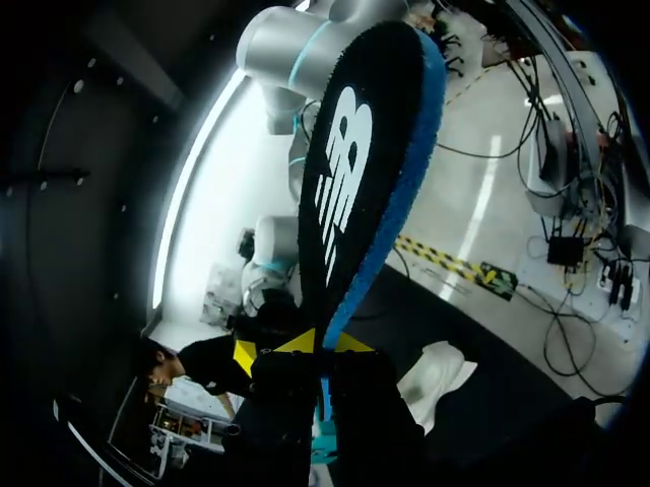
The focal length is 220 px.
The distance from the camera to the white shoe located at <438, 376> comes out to 292mm.
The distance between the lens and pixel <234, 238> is 2954mm.
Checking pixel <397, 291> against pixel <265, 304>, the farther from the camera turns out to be pixel <397, 291>.
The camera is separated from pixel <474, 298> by 1022mm.
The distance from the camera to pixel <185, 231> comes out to 2813mm.
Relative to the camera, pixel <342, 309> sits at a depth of 74mm.
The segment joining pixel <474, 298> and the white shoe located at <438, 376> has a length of 1001mm.
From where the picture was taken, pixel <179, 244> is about 2838mm away.
